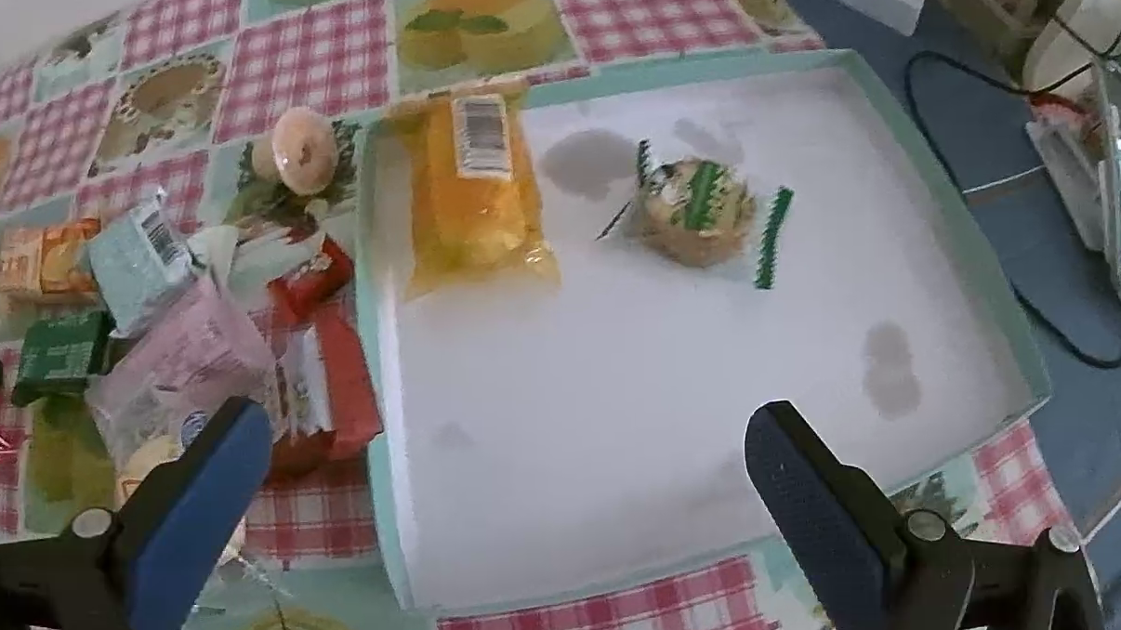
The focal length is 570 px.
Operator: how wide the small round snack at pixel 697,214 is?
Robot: 0.054 m.
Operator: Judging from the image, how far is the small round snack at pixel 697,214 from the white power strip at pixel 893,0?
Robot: 0.283 m.
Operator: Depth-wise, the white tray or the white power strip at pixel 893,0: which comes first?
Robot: The white tray.
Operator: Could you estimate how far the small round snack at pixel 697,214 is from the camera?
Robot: 0.245 m.
